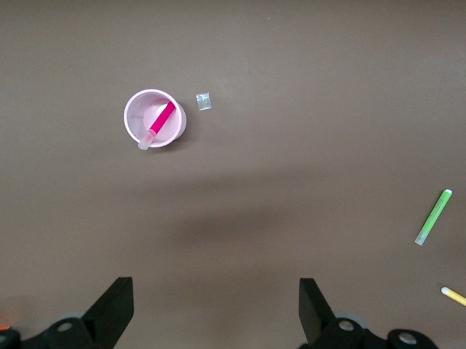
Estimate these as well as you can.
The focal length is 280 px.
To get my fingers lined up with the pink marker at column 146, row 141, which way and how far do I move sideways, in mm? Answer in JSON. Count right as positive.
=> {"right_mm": -133}
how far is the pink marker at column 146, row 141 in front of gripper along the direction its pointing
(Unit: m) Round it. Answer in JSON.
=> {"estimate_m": 0.30}
